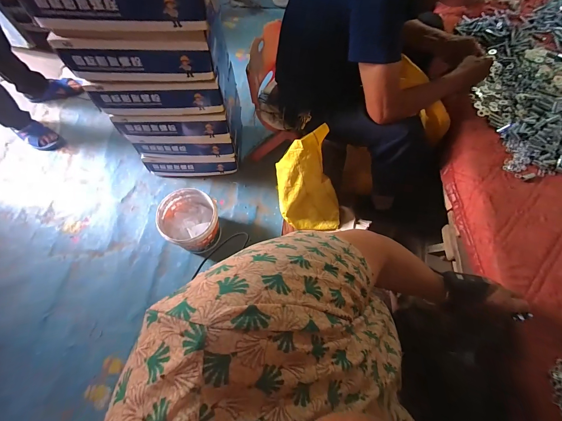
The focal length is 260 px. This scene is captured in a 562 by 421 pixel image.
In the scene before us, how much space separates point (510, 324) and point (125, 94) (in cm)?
109.9

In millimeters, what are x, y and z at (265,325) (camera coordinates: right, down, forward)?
(-9, 63, 145)

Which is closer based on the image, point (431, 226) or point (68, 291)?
point (68, 291)

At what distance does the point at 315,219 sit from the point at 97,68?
0.845 meters

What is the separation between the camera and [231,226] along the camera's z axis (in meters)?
1.127

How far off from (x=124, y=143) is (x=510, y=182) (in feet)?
5.005

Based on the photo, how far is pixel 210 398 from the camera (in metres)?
0.131

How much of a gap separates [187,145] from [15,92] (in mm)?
1026

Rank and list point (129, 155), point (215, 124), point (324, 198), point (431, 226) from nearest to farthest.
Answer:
point (215, 124)
point (324, 198)
point (431, 226)
point (129, 155)

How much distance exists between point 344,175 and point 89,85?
3.202ft

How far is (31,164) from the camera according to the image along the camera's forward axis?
1.252 meters

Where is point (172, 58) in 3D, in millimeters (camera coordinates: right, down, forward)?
(-294, -414, 720)

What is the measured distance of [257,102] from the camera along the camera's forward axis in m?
1.002

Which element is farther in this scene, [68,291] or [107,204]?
[107,204]

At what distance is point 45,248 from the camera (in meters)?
1.061

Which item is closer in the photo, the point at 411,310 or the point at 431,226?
the point at 411,310

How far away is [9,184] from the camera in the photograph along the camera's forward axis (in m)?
1.192

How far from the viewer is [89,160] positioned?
126.9 centimetres

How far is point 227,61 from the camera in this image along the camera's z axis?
96.3 cm

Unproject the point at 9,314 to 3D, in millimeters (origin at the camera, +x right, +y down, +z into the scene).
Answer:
(-960, 367, 935)

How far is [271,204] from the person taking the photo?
116.9cm

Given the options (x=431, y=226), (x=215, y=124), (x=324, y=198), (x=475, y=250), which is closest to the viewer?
(x=475, y=250)

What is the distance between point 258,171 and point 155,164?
0.451 metres
